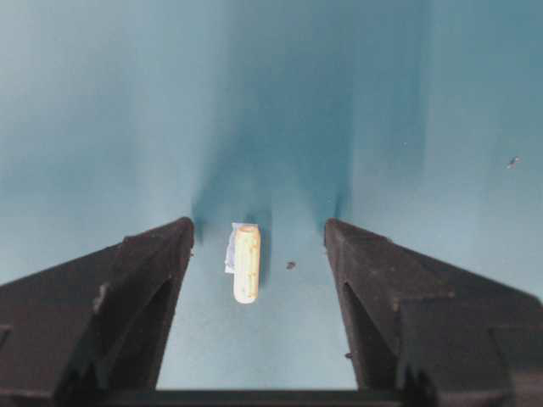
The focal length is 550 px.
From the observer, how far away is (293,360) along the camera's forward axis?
0.648 ft

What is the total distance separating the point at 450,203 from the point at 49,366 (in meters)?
0.138

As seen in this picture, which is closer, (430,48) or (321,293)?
(430,48)

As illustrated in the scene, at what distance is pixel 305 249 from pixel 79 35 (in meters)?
0.096

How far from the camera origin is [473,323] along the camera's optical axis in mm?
81

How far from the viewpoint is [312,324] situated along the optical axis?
0.193 metres

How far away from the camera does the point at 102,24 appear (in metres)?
0.160

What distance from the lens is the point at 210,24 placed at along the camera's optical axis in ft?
0.529

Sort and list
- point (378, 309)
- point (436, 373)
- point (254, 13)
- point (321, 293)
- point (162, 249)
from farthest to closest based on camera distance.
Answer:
point (321, 293) > point (254, 13) > point (162, 249) > point (378, 309) > point (436, 373)

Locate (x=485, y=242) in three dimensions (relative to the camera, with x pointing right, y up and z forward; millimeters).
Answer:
(73, -11, 185)

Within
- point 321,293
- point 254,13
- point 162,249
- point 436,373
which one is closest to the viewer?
point 436,373

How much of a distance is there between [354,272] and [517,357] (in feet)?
0.153

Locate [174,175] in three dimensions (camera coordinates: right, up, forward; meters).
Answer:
(-0.030, 0.011, 0.175)

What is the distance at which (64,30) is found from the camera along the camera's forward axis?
0.161 meters

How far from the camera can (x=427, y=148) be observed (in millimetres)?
174

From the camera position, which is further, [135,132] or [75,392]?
[135,132]

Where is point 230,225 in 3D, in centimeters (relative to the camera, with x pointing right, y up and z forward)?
(-1.2, -0.5, 18.1)

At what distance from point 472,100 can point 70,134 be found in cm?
12.4

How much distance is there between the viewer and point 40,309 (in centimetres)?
8.7

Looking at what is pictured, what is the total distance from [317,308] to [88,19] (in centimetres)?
11.7

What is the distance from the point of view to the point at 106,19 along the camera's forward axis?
0.160m

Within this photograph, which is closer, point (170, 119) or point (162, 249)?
point (162, 249)

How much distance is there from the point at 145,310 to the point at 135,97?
70mm
